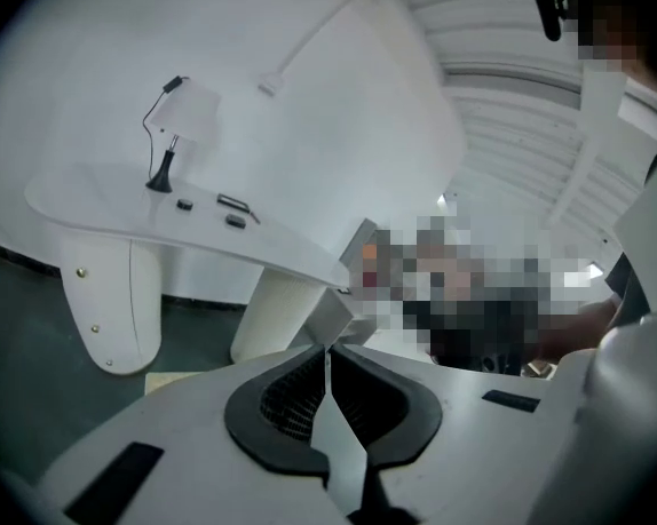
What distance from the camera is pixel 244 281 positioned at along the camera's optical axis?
1.022m

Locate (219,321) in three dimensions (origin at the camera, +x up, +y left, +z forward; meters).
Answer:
(-0.376, 0.683, 0.941)

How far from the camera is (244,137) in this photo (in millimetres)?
616

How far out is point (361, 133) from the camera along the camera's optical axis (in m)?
0.866

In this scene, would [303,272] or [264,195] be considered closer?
[303,272]

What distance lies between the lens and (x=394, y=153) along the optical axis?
106.1 centimetres

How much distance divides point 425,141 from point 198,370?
2131 millimetres

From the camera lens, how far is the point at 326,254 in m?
0.847

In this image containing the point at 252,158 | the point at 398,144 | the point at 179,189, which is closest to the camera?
the point at 179,189

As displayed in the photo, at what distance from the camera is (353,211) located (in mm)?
1161

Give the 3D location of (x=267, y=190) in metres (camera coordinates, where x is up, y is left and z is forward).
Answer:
(0.366, 0.307, 0.804)

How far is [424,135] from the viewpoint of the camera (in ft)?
3.567

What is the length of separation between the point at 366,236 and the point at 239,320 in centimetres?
109.1

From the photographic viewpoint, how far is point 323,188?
95.8 cm

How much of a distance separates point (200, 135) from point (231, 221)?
1.475 feet

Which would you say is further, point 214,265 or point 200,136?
point 214,265

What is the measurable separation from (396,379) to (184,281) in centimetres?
111.6

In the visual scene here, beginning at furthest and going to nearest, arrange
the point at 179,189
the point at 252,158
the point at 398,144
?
the point at 398,144, the point at 252,158, the point at 179,189

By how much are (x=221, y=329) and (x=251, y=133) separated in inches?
42.29

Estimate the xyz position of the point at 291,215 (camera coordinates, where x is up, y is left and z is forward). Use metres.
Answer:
(0.268, 0.211, 0.949)

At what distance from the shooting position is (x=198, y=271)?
81.7cm

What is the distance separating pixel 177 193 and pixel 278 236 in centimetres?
40.9

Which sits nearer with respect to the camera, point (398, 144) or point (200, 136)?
point (200, 136)
